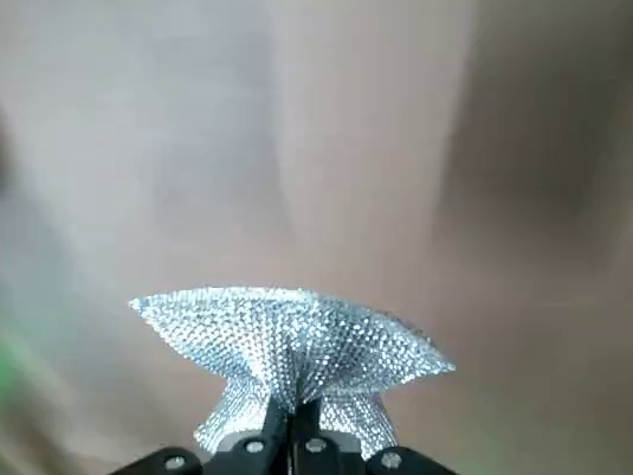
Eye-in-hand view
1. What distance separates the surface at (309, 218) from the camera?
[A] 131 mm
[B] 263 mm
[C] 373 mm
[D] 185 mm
B
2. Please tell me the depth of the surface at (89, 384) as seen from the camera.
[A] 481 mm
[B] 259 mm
A
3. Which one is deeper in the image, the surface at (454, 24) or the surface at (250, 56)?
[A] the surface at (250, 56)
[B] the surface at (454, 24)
A
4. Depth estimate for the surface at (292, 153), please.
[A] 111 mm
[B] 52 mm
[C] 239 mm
C
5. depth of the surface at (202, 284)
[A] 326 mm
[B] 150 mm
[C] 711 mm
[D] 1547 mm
A
